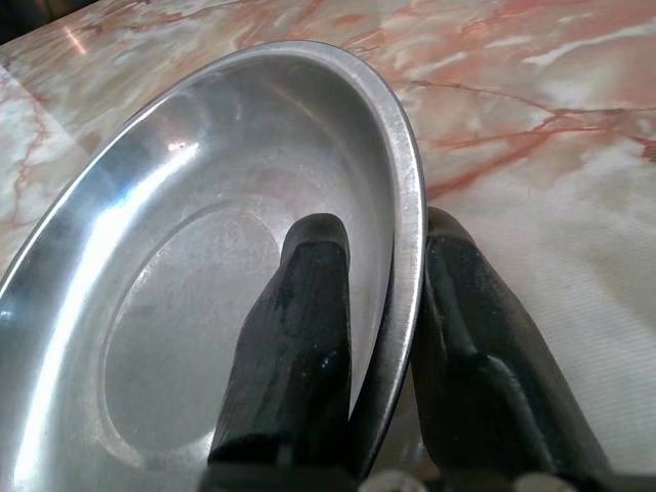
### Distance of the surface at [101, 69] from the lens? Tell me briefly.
Around 46.9 cm.

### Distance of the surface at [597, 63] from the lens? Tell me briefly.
Around 18.4 cm.

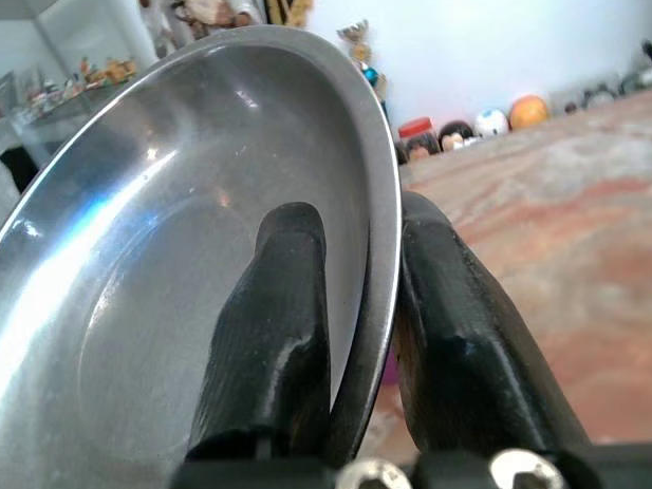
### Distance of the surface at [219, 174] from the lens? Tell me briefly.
Around 17.0 cm.

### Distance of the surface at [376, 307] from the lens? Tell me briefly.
Around 6.8 cm.

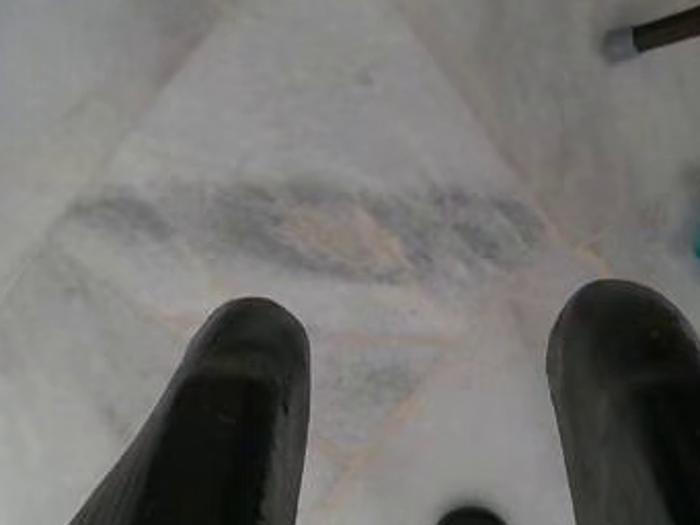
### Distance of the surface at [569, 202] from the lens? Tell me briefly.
Around 65.2 cm.

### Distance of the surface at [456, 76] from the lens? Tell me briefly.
Around 67.2 cm.

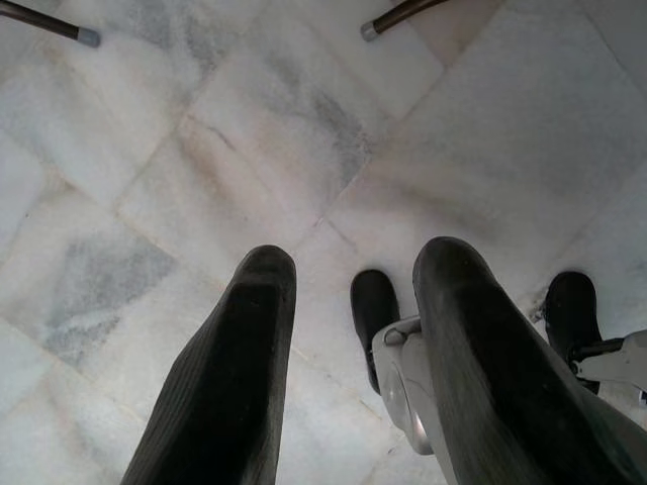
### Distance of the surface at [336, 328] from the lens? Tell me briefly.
Around 65.3 cm.

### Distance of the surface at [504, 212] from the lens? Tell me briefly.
Around 63.6 cm.

